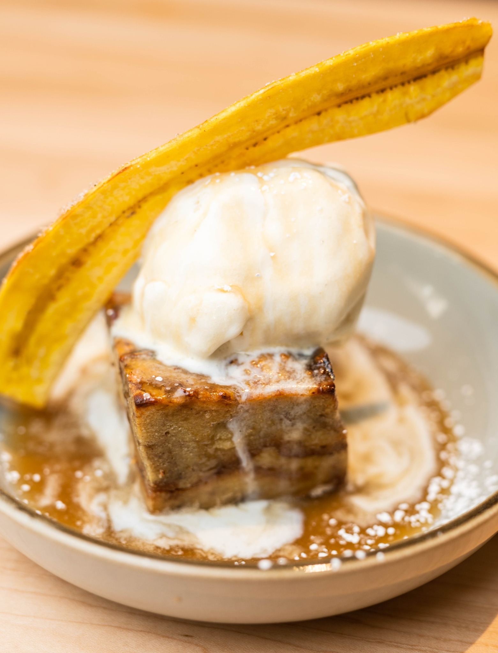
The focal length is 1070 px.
What's the actual width across the scoop of vanilla ice cream at (256,262)? In meters, please.
Answer:
0.063
What's the range from the camera to the scoop of vanilla ice cream at (256,262)? In meters, please.
Answer:
0.257
